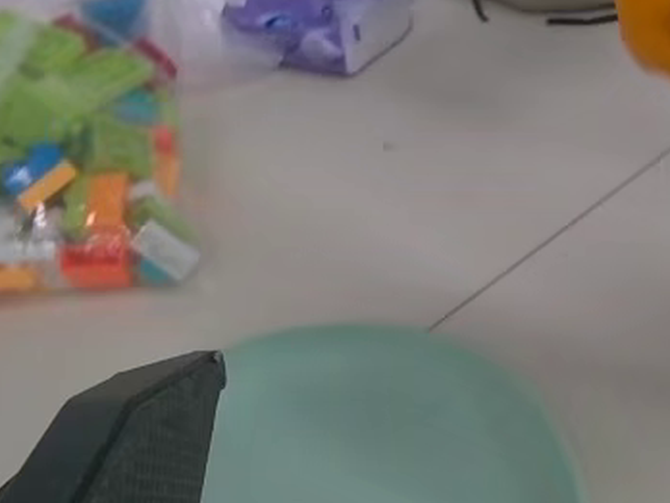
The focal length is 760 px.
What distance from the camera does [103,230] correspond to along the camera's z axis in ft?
1.297

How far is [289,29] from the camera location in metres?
0.585

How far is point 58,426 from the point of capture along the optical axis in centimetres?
7.5

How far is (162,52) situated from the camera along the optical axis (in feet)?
1.686

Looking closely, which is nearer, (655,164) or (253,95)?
(655,164)

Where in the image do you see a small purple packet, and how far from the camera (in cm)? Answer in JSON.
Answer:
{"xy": [320, 12], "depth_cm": 58.0}

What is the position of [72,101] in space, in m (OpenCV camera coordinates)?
(-0.139, -0.079, 0.429)

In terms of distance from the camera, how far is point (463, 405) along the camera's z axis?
0.299 metres

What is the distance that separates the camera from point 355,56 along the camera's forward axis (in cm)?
57.0

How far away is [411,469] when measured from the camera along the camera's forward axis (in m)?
0.283

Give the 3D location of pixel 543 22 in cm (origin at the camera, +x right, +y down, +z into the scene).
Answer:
(16.7, -18.2, 61.0)

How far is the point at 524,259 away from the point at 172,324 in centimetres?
18.0

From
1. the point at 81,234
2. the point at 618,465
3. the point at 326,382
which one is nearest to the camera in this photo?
the point at 618,465

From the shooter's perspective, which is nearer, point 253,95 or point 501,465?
point 501,465

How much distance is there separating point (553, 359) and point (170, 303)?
19.6 centimetres

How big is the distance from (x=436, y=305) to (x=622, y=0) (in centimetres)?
20.3

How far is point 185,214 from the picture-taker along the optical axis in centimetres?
46.4

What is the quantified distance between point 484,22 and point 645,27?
46.6 centimetres
